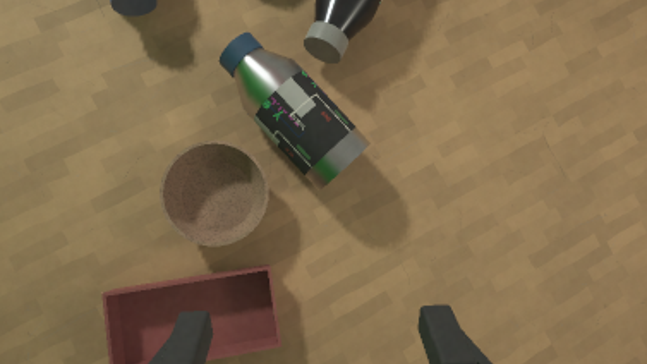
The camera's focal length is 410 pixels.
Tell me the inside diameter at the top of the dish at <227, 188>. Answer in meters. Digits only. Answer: 0.066
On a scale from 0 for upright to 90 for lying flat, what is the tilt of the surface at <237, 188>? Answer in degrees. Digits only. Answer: 90
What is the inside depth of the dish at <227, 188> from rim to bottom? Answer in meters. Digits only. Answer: 0.023
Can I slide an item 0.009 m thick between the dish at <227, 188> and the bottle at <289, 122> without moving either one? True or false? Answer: true
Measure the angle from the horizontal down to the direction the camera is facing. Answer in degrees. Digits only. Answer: 77
